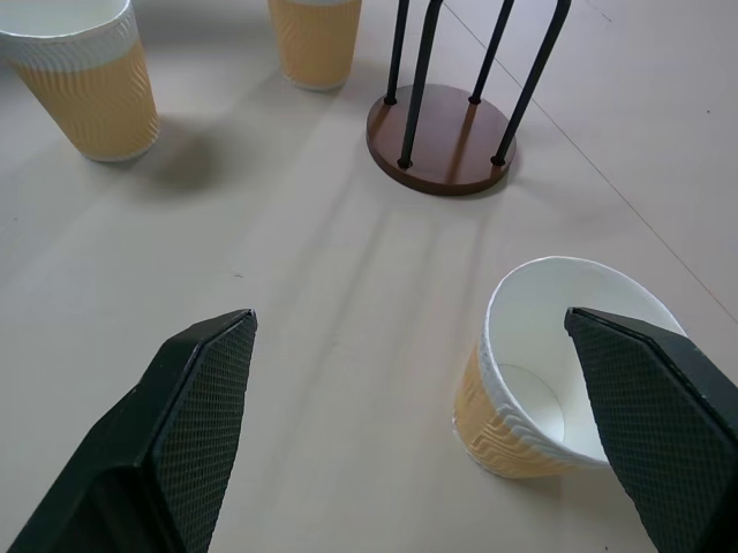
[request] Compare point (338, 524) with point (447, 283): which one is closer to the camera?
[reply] Point (338, 524) is nearer the lens.
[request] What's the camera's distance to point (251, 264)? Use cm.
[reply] About 25.7 cm from the camera.
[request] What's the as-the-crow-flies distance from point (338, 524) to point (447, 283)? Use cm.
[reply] roughly 13.7 cm
